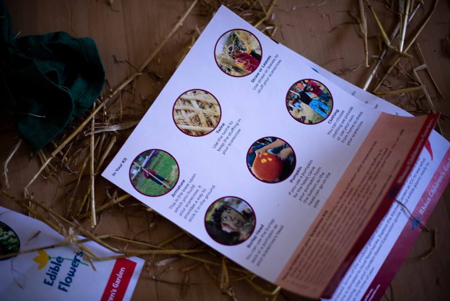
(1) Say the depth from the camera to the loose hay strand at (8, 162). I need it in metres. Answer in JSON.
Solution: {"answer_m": 0.325}
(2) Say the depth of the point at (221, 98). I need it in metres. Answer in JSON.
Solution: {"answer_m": 0.330}
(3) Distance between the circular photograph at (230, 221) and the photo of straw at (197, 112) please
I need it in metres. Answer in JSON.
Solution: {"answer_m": 0.119}
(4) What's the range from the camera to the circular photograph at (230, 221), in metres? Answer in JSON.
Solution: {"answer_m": 0.306}
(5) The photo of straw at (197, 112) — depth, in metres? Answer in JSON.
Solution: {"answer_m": 0.327}
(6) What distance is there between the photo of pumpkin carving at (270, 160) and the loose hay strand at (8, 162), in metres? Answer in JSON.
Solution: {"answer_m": 0.281}
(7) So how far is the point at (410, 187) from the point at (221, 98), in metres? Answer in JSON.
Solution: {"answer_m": 0.227}
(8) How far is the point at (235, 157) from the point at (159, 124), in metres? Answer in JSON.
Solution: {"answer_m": 0.088}
